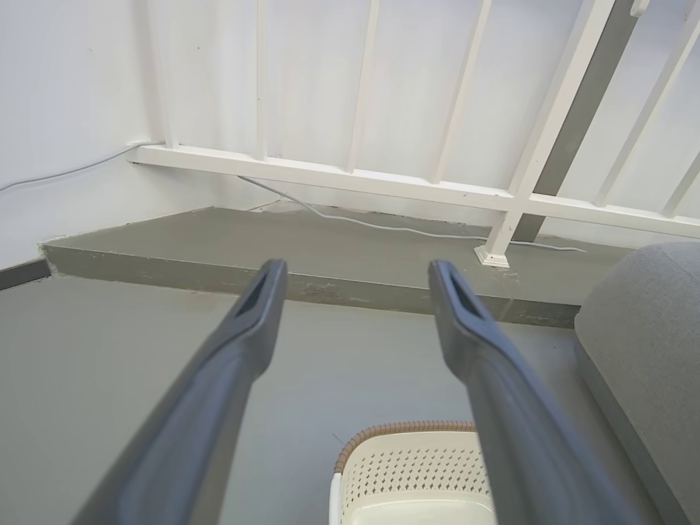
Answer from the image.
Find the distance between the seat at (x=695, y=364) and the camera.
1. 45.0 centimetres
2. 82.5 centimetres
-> 1
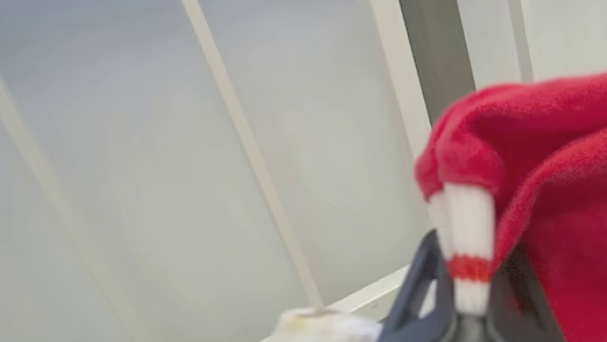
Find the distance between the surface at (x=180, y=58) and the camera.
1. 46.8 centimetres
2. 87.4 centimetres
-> 2
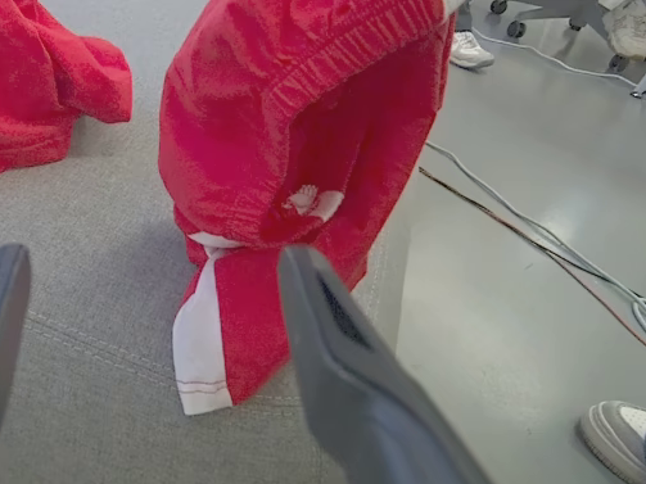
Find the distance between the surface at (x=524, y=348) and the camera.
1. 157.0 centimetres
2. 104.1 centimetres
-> 2
